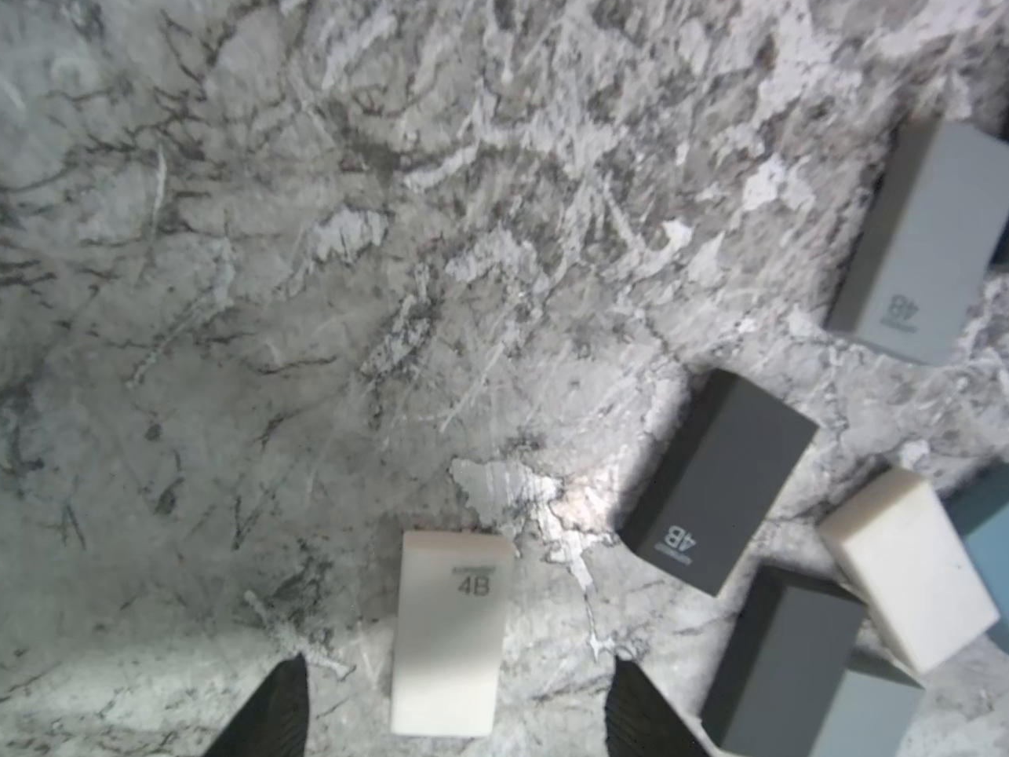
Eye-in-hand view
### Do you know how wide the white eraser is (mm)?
24

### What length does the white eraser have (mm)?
46

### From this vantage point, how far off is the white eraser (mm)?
118

